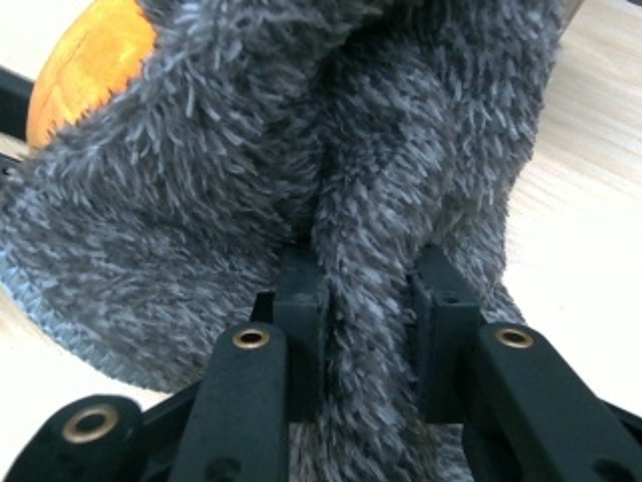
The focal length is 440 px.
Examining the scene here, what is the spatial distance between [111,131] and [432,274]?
6.8cm

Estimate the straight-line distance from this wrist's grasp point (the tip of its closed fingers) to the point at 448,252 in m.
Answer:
0.024

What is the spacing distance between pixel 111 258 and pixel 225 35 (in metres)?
0.052

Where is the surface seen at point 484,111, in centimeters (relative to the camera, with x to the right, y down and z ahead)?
(3.4, -2.7, 9.1)

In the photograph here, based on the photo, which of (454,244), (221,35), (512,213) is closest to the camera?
(221,35)

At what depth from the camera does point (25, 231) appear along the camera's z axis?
0.091m

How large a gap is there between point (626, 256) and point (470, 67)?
0.522 ft

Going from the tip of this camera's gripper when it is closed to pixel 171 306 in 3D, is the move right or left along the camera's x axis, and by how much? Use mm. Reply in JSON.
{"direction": "left", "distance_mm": 41}

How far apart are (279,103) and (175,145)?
22 millimetres

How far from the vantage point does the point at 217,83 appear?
0.251 feet

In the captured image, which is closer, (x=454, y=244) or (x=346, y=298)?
(x=346, y=298)

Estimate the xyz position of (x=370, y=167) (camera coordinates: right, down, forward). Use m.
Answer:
(0.010, -0.015, 0.087)

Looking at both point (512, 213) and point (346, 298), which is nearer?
point (346, 298)

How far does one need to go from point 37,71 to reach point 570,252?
0.308 metres

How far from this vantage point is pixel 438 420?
0.078 m

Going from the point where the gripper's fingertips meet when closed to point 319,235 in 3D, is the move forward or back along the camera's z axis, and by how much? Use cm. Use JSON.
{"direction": "back", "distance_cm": 2.1}

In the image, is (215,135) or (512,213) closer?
(215,135)

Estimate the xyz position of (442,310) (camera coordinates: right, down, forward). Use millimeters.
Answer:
(20, 12, 74)

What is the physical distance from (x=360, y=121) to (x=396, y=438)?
0.061m

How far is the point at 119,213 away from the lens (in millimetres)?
92

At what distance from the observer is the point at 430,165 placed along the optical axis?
0.085 metres

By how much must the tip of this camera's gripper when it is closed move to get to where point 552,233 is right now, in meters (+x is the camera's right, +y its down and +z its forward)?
(0.100, -0.010, 0.091)

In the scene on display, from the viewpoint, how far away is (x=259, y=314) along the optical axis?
0.086m

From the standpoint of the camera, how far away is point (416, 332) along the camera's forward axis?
8.2cm

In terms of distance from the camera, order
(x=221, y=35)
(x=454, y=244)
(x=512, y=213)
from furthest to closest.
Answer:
(x=512, y=213), (x=454, y=244), (x=221, y=35)

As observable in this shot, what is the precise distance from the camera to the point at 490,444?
0.218 ft

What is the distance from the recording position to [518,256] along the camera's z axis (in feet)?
0.648
